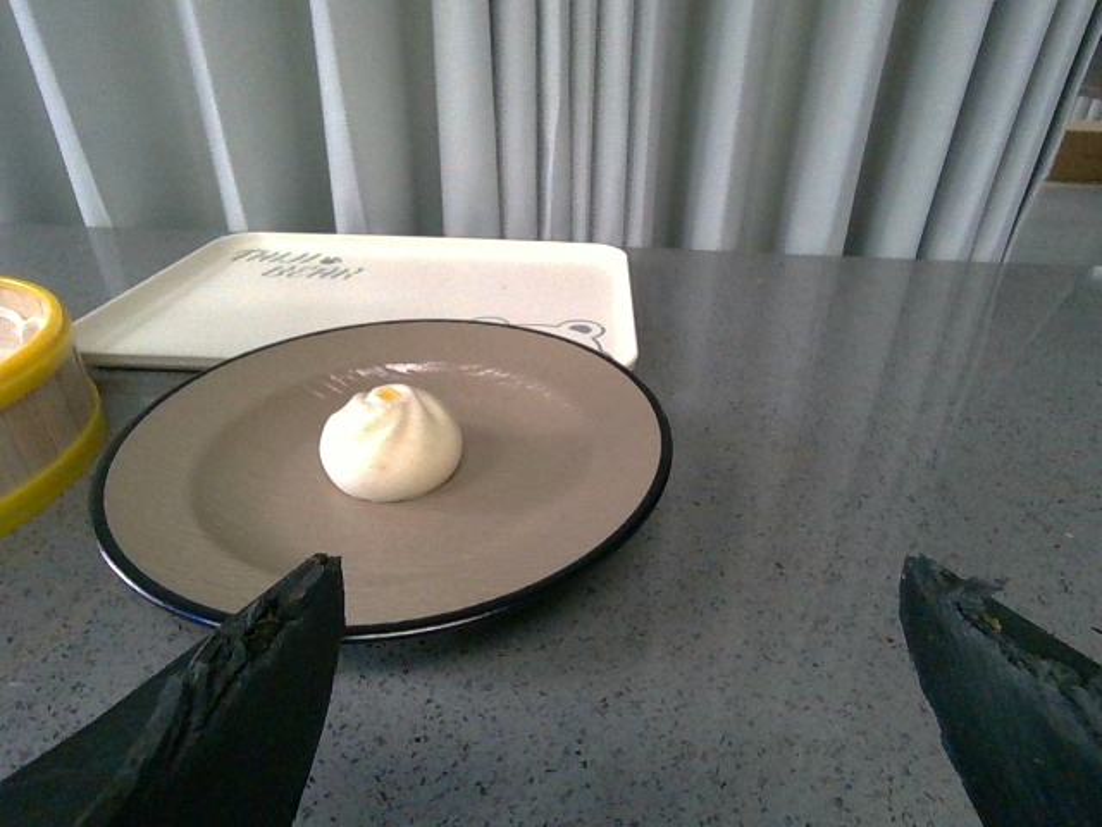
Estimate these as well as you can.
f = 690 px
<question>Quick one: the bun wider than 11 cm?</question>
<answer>No</answer>
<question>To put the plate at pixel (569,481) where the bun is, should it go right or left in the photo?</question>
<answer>Left</answer>
